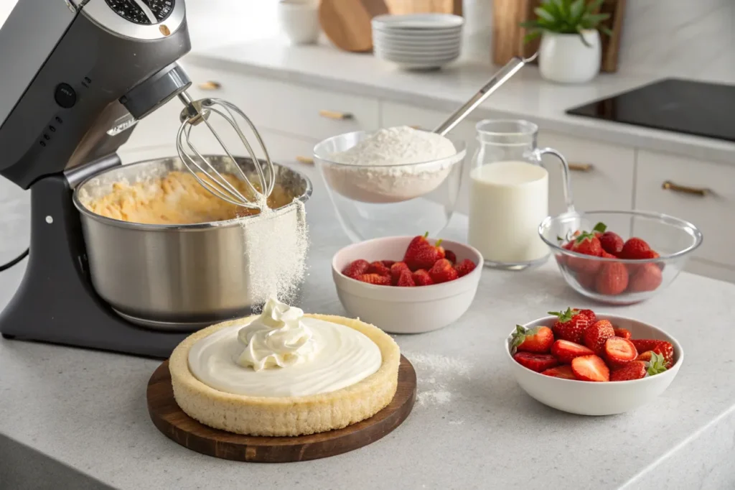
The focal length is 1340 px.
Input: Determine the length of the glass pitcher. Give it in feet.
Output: 0.6 feet end to end.
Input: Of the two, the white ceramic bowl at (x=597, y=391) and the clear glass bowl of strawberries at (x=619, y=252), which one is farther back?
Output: The clear glass bowl of strawberries.
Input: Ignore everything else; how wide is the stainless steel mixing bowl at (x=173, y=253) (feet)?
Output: I'd put it at 0.7 feet.
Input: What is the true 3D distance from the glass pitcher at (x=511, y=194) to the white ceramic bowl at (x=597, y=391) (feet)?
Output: Best guess: 1.3 feet.
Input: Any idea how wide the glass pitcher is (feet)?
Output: That'd be about 0.4 feet.
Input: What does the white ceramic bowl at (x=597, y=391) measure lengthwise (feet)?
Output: 0.5 feet, roughly.
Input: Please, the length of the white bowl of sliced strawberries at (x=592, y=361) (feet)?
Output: That's around 0.5 feet.
